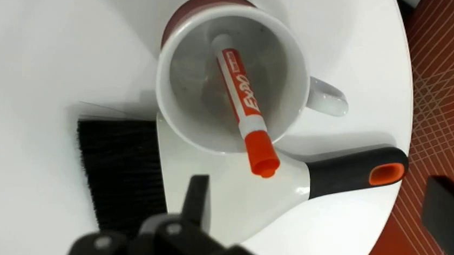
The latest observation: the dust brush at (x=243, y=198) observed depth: 37 centimeters
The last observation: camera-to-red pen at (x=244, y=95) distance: 27 centimeters
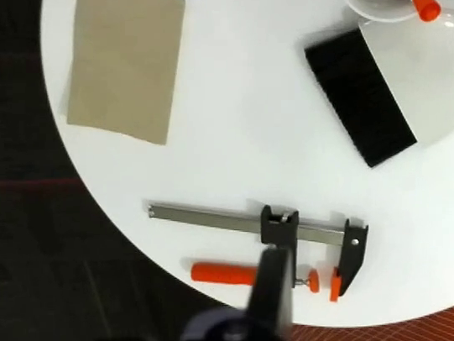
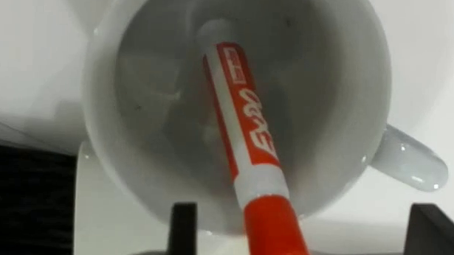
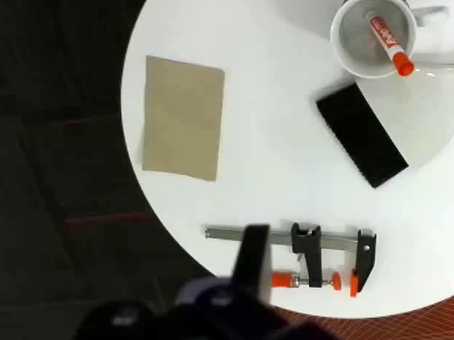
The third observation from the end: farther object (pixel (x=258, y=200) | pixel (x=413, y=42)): pixel (x=258, y=200)
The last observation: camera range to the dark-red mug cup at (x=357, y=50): 65 centimeters
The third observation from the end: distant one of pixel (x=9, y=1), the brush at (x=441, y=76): pixel (x=9, y=1)
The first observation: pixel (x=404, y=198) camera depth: 78 centimeters
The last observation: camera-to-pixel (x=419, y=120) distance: 66 centimeters
